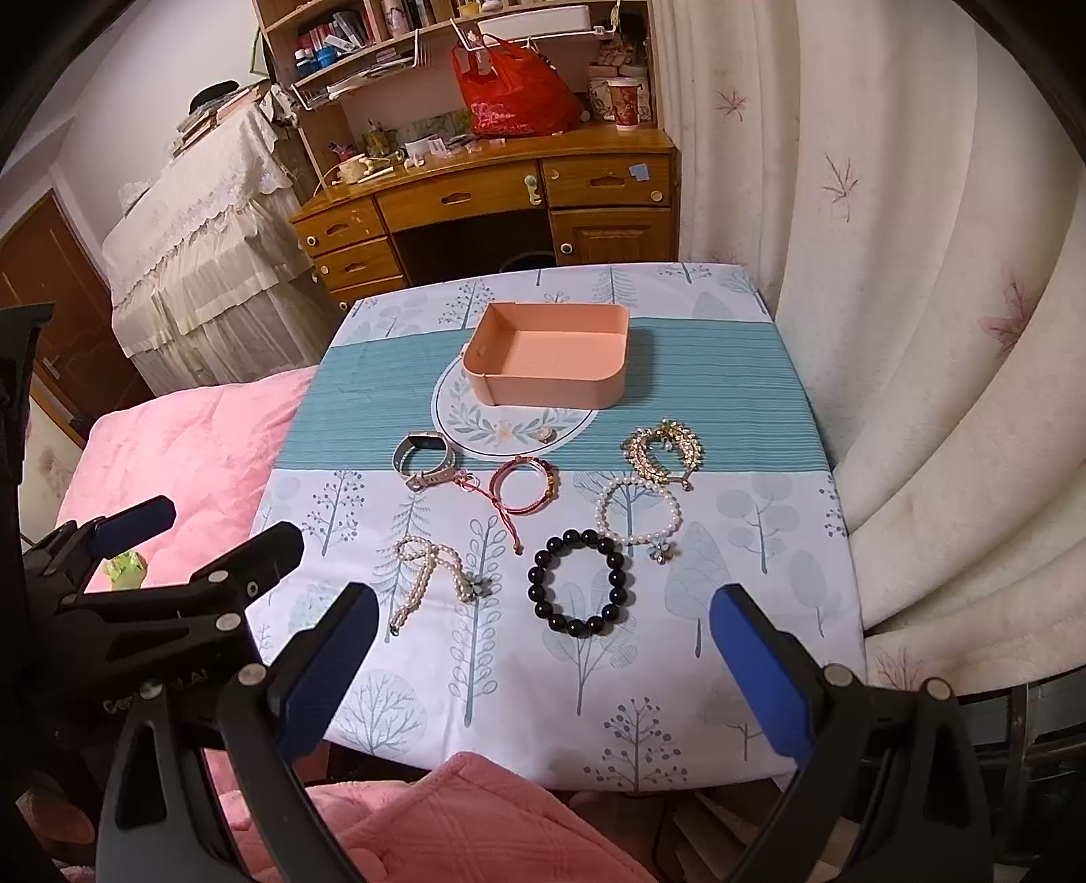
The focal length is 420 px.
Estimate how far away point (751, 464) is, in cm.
37.0
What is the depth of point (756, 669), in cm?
8.4
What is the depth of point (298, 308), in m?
1.24
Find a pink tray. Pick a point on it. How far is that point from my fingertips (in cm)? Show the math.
Where the fingertips would meet: pixel (547, 582), depth ≈ 12.9 cm
Pink tray: pixel (529, 354), depth ≈ 49.3 cm
Ahead = object depth - fingertip depth = 49.3 - 12.9 = 36.4 cm
Right of the fingertips ≈ -1.8 cm
Down from the fingertips ≈ -17.4 cm
Straight-line distance = sqrt(ahead^2 + right^2 + down^2) = sqrt(36.4^2 + (-1.8)^2 + (-17.4)^2) = 40.4 cm
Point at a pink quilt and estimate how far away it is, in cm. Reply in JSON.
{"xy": [205, 449], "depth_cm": 72.4}
